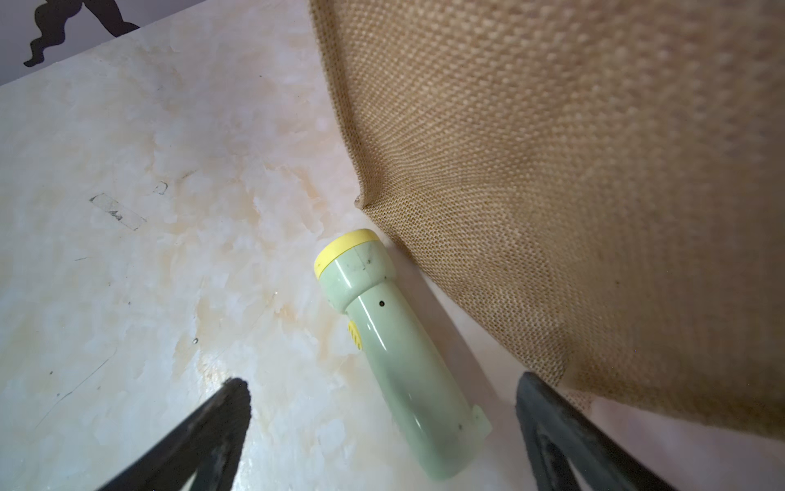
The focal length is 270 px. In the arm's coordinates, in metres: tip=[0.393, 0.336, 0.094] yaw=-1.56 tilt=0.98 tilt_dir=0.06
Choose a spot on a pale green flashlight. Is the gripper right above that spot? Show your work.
Pale green flashlight: pixel (395, 348)
Where the gripper would land: (390, 395)
Error right in the image ≈ 0.002 m
Error up in the image ≈ 0.020 m
Image right, in the arm's axes = (cos(yaw), sin(yaw)) = (cos(-1.56), sin(-1.56)) = (0.011, -1.000)
Image up, in the arm's axes = (-sin(yaw), cos(yaw)) = (1.000, 0.011)
Move = error right · image right + error up · image up = 0.002 · (0.011, -1.000) + 0.020 · (1.000, 0.011) = (0.020, -0.002) m
Target = tip + move = (0.393, 0.336) + (0.020, -0.002) = (0.413, 0.334) m
Length of the move = √(0.020² + (-0.002)²) = 0.02010 m
Lined up (within 0.02 m)? 0.02010 ≥ 0.02, so no
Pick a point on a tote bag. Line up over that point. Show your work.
Tote bag: pixel (552, 170)
Where the gripper would land: (390, 395)
Error right in the image ≈ 0.053 m
Error up in the image ≈ 0.054 m
Image right, in the arm's axes = (cos(yaw), sin(yaw)) = (cos(-1.56), sin(-1.56)) = (0.011, -1.000)
Image up, in the arm's axes = (-sin(yaw), cos(yaw)) = (1.000, 0.011)
Move = error right · image right + error up · image up = 0.053 · (0.011, -1.000) + 0.054 · (1.000, 0.011) = (0.055, -0.052) m
Target = tip + move = (0.393, 0.336) + (0.055, -0.052) = (0.448, 0.284) m
Length of the move = √(0.055² + (-0.052)²) = 0.076 m
Lined up already (within 0.02 m)? 0.076 ≥ 0.02, so no
